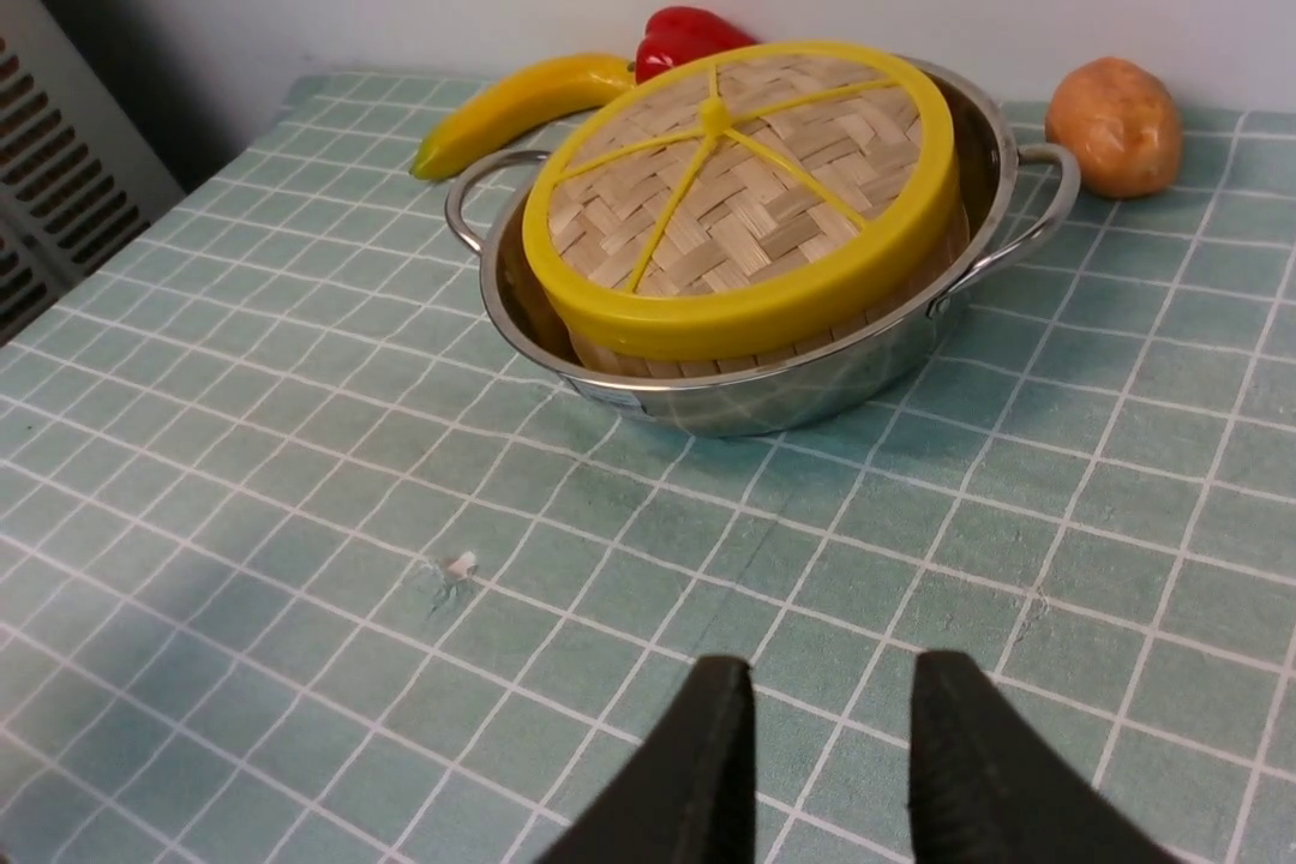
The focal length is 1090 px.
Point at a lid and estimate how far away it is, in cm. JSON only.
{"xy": [744, 196], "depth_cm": 50.5}
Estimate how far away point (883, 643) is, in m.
0.45
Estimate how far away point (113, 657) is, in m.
0.54
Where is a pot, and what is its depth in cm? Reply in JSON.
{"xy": [760, 400], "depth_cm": 48.4}
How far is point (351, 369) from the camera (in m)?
0.66
